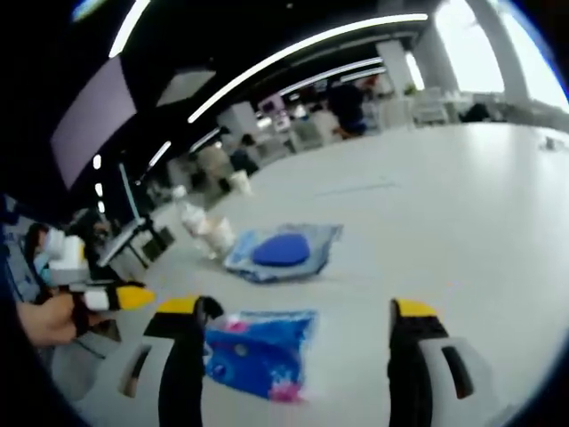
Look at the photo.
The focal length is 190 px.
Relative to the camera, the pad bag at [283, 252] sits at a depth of 30.9 centimetres.
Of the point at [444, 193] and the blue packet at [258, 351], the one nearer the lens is the blue packet at [258, 351].
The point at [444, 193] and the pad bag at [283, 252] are 32.0 centimetres apart.
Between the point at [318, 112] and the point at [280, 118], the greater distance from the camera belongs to the point at [280, 118].
